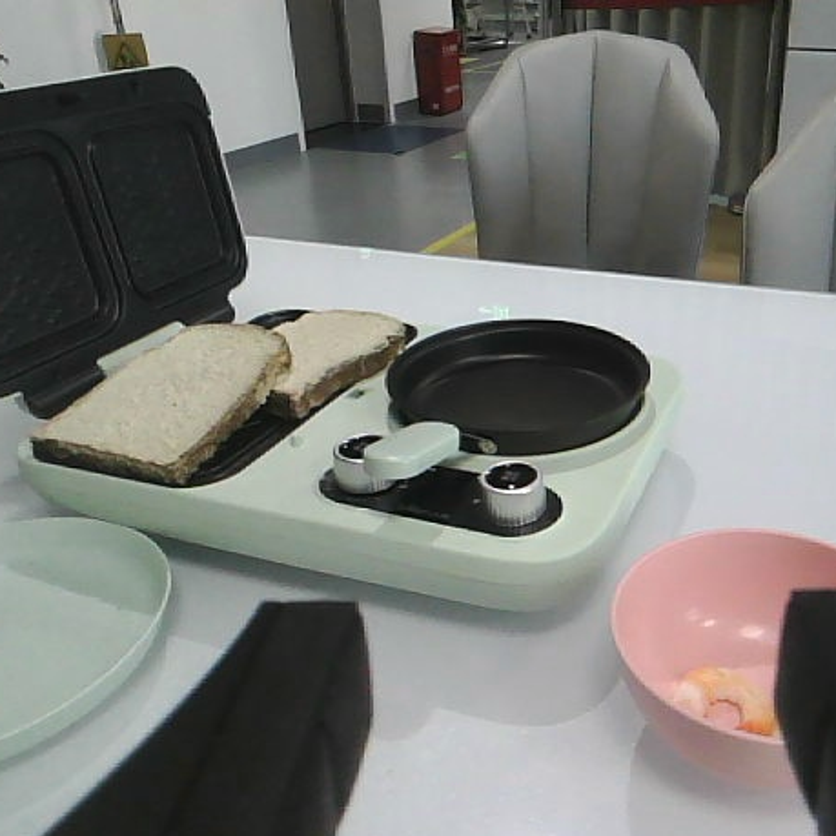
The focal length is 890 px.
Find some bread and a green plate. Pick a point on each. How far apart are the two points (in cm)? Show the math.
Bread: pixel (163, 414), depth ~ 51.3 cm
Green plate: pixel (70, 591), depth ~ 48.5 cm
Difference across the image ~ 10.2 cm
Depth difference = 51.3 - 48.5 = 2.8 cm
Total distance = sqrt(difference across the image**2 + depth difference**2) = sqrt(10.2**2 + 2.8**2) = 10.6 cm
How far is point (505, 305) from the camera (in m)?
0.89
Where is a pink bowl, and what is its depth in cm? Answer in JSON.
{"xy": [700, 601], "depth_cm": 42.5}
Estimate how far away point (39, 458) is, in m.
0.51
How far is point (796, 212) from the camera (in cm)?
126.7
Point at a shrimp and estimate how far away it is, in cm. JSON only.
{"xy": [705, 687], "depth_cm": 39.8}
